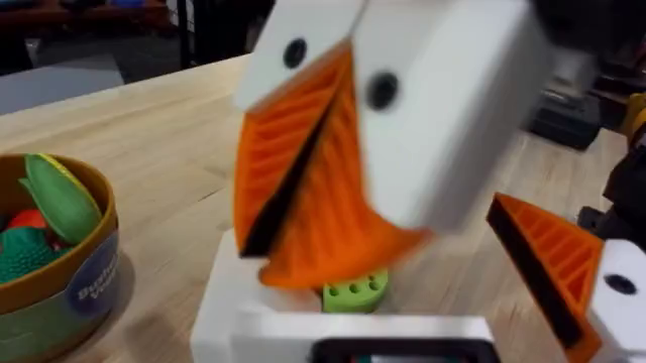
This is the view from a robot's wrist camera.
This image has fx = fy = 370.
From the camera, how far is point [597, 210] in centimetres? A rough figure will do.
48 centimeters
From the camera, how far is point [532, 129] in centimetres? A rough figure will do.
68 centimeters
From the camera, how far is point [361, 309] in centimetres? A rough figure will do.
31 centimeters
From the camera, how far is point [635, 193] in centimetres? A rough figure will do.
33 centimeters
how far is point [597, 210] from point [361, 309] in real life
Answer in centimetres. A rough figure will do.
38 centimeters
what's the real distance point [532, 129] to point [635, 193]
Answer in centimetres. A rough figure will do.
39 centimeters
